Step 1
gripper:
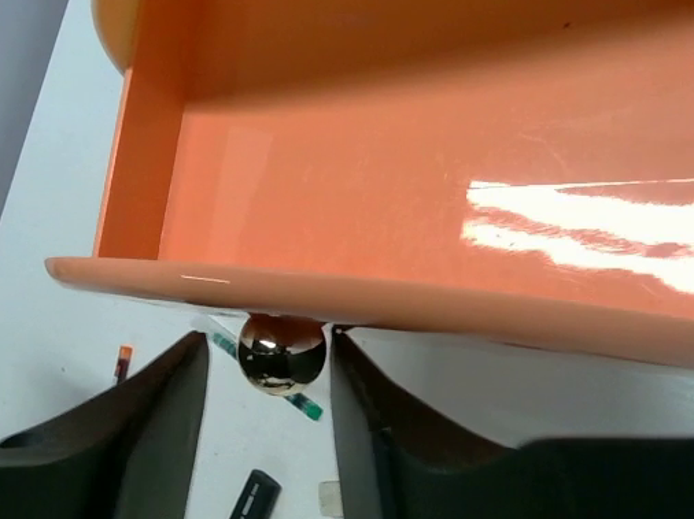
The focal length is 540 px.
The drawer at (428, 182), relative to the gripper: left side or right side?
right
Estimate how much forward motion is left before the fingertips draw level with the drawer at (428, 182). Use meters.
0.039
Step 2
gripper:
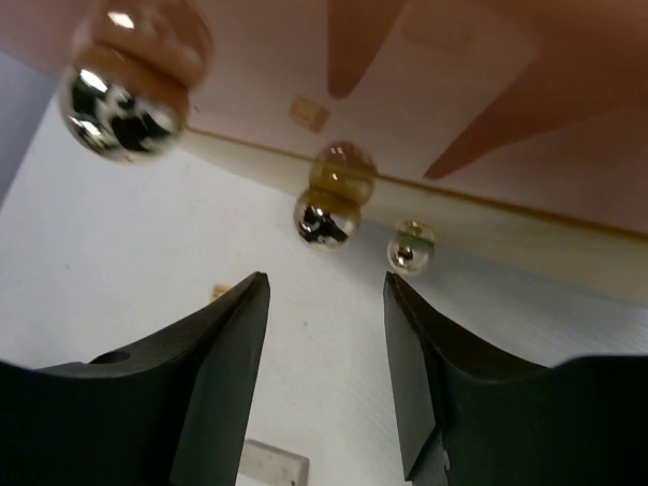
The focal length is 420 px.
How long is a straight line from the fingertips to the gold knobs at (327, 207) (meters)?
0.031
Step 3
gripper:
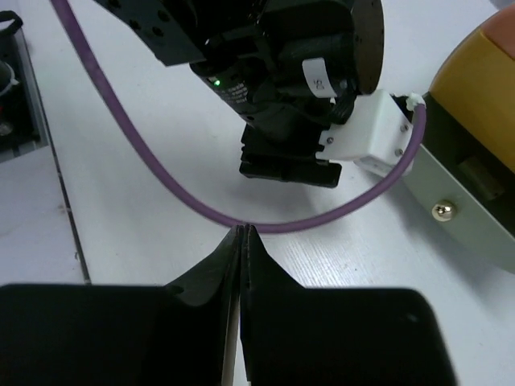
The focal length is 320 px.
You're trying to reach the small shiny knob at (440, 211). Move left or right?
right
